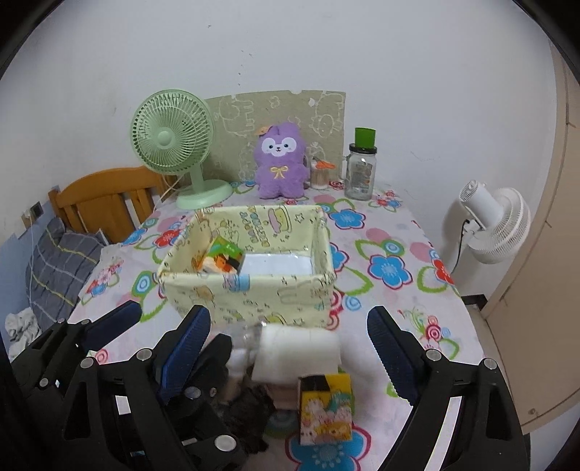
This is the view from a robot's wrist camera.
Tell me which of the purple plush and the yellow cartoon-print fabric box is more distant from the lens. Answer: The purple plush.
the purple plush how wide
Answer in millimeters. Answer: ~129mm.
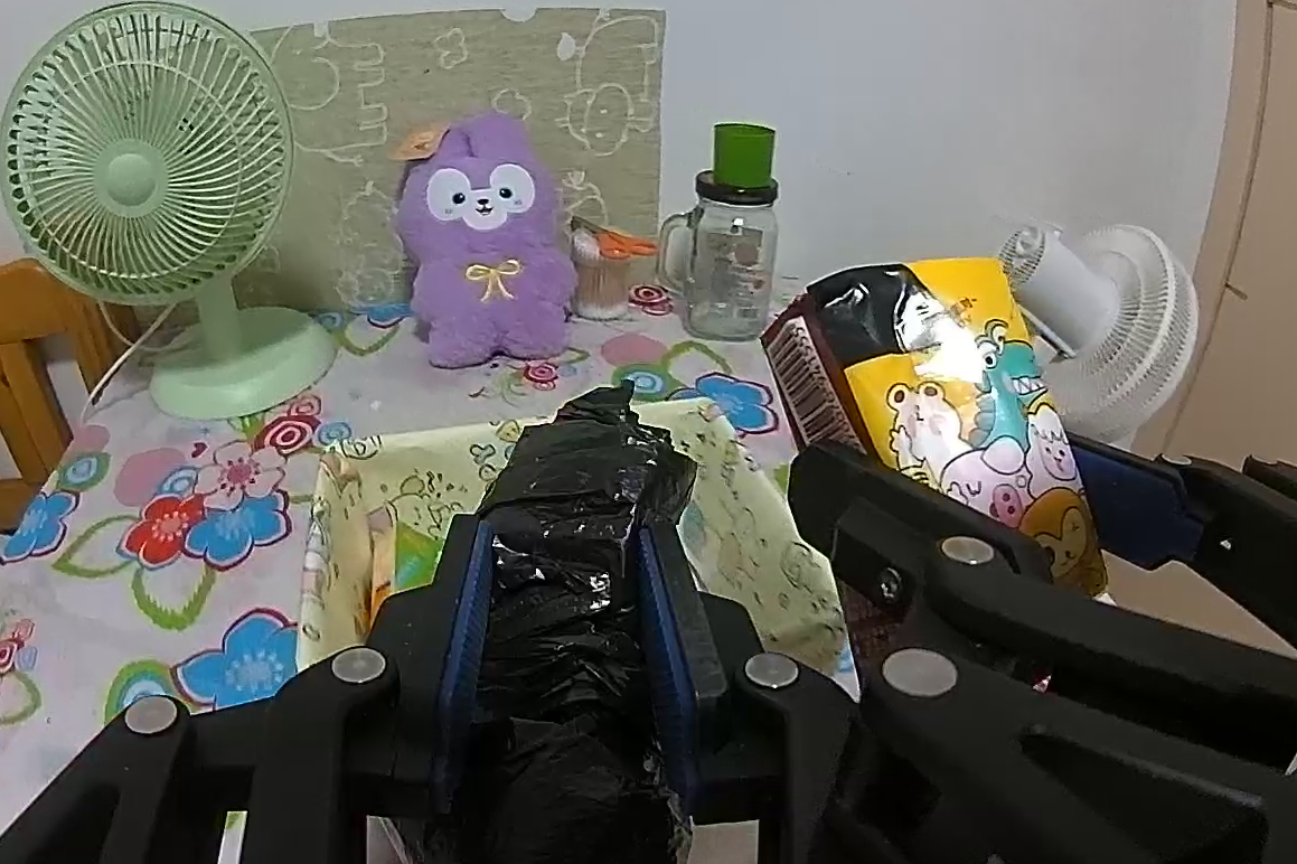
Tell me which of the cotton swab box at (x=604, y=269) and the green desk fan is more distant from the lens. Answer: The cotton swab box.
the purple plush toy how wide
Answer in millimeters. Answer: ~136mm.
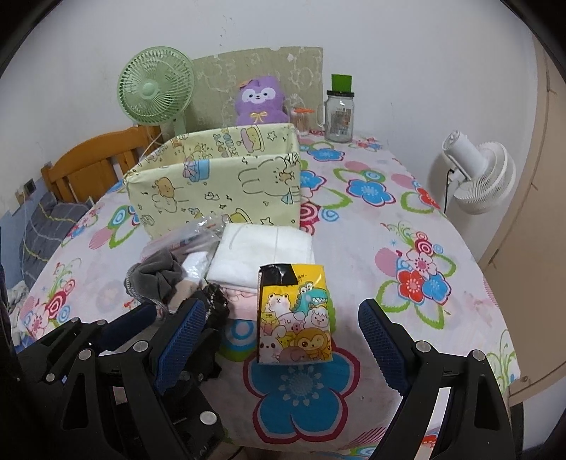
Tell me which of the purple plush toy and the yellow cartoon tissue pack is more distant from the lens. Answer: The purple plush toy.
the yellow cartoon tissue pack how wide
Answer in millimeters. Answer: ~49mm.
